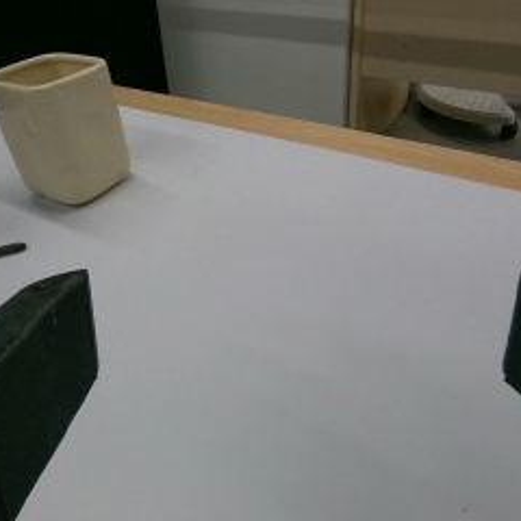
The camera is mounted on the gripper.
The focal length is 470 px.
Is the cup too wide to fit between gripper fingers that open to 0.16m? no
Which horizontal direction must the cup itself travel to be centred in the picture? right
